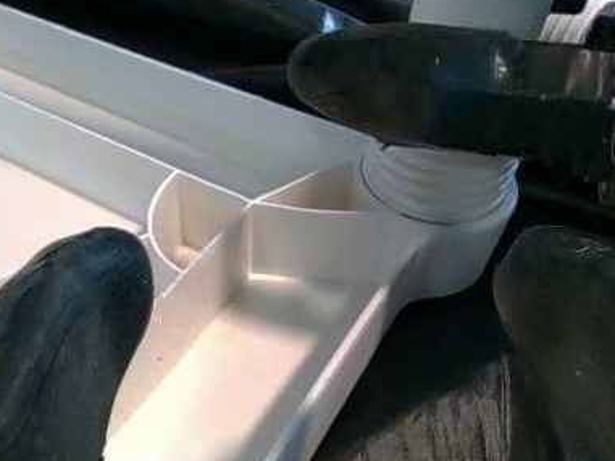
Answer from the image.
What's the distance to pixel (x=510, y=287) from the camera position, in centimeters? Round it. Around 10cm.
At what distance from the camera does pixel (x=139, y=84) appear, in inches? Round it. Roughly 10in.
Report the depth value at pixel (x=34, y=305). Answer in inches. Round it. Estimated at 3in.
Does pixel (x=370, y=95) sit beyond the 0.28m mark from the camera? nope
